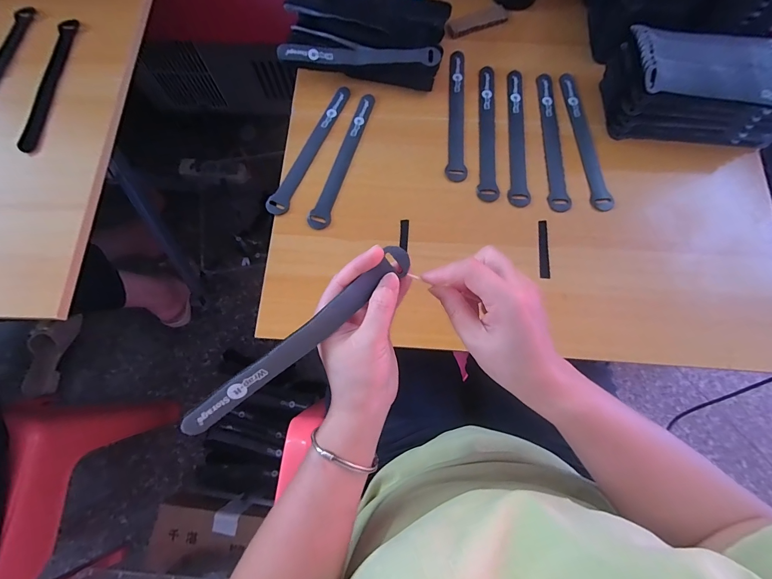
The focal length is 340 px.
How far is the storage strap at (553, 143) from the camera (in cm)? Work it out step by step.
Edges: (540, 74), (562, 212)
Actual span ≈ 17.4 cm
Span in the image = √((562 - 540)² + (212 - 74)²) = 140 px
Distance from the camera = focal length × actual span / span in the image = 340 × 17.4 / 140 = 42.3 cm
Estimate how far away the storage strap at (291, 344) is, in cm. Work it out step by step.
Edges: (183, 431), (407, 252)
Actual span ≈ 21.3 cm
Span in the image = √((407 - 183)² + (431 - 252)²) = 287 px
Distance from the camera = focal length × actual span / span in the image = 340 × 21.3 / 287 = 25.2 cm
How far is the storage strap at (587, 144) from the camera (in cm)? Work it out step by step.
Edges: (561, 75), (605, 211)
Actual span ≈ 17.8 cm
Span in the image = √((605 - 561)² + (211 - 75)²) = 143 px
Distance from the camera = focal length × actual span / span in the image = 340 × 17.8 / 143 = 42.3 cm
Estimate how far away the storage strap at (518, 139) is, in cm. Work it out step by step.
Edges: (517, 71), (519, 207)
Actual span ≈ 17.1 cm
Span in the image = √((519 - 517)² + (207 - 71)²) = 136 px
Distance from the camera = focal length × actual span / span in the image = 340 × 17.1 / 136 = 42.8 cm
